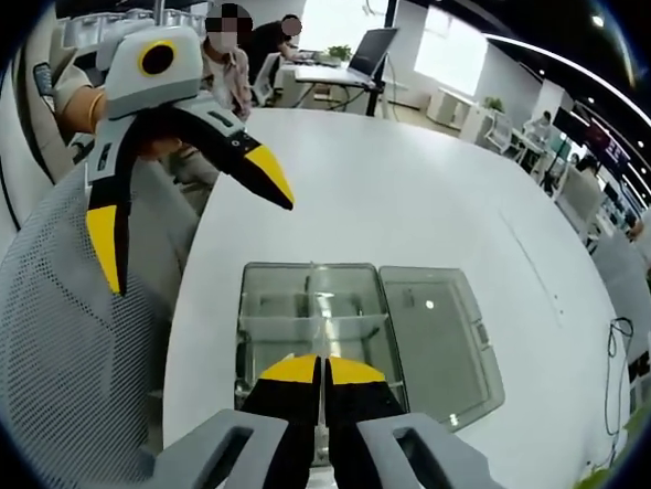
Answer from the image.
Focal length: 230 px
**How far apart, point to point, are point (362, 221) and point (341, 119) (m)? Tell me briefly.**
Between point (362, 221) and point (341, 119), the distance is 0.436 m.

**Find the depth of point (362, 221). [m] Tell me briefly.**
Along the camera's viewing axis, point (362, 221) is 0.312 m out.

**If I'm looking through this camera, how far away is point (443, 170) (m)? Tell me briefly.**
The distance between the lens and point (443, 170) is 0.481 m.

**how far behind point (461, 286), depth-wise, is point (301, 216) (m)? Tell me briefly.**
The additional distance from the camera to point (301, 216), beyond point (461, 286), is 0.078 m.

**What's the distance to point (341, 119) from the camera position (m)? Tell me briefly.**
Point (341, 119) lies at roughly 0.601 m from the camera.

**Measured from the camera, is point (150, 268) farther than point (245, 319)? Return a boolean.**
true

